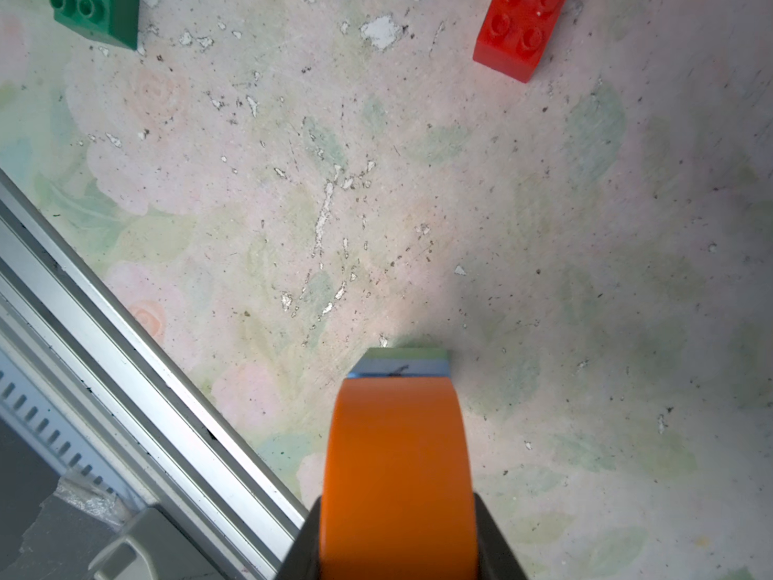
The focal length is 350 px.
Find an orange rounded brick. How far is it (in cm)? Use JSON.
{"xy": [396, 472], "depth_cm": 7.6}
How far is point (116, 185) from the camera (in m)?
0.224
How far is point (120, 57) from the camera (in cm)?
21.0
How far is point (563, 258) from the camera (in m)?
0.204
